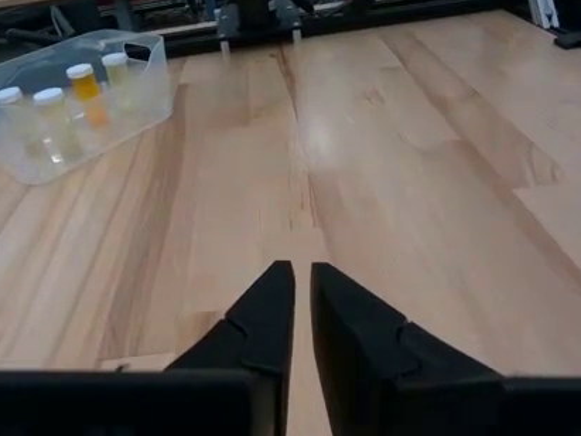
### I need to know which is nearer the camera, the surface at 296,382 or the surface at 61,164.
surface at 296,382

### Ranking the surface at 560,30 and the surface at 467,183 by distance from the camera, which comes out farther?
surface at 560,30

### The surface at 133,265 and the surface at 511,289: which one is nearer to the camera?
surface at 511,289

### depth of the surface at 204,101
Report lengths in mm. Roughly is fine. Just the number.
537

### Q: distance between the surface at 133,265 and the surface at 204,101, in mm? Roughly is fine. Just the number.
279

